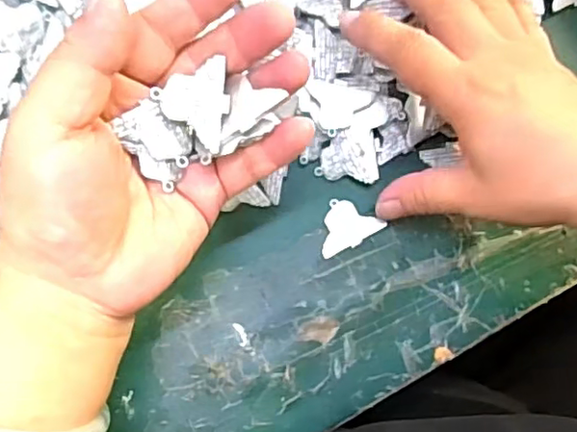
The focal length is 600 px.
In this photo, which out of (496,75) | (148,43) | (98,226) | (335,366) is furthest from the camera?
(335,366)

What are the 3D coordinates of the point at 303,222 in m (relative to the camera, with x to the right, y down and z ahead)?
(0.009, 0.005, 0.319)

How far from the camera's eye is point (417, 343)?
12.15 inches

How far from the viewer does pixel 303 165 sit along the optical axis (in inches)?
12.87

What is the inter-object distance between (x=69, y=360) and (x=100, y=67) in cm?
10.3

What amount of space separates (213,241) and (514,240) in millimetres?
165

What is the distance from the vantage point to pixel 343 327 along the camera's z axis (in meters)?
0.307

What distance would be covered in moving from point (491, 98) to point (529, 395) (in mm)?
366

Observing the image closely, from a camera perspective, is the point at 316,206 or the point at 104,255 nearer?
the point at 104,255

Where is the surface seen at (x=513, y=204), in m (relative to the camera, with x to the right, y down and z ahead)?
(0.101, -0.004, 0.263)

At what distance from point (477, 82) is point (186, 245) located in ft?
0.462

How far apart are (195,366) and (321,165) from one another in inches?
4.91

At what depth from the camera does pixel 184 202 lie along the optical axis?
24.6cm

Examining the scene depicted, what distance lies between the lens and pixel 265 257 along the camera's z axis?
31.5 cm

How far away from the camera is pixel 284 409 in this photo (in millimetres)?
294

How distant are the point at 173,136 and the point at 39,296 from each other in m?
0.078

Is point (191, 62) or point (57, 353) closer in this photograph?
point (57, 353)

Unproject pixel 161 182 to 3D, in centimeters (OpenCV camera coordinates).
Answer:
(-4.9, -1.1, 24.3)

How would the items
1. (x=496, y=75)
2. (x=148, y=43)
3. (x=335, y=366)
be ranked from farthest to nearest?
(x=335, y=366) > (x=496, y=75) > (x=148, y=43)

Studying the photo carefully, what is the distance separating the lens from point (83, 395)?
9.00 inches

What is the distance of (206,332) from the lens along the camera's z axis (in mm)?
303

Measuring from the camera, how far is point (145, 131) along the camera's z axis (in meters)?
0.239

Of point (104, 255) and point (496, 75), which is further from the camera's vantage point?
point (496, 75)
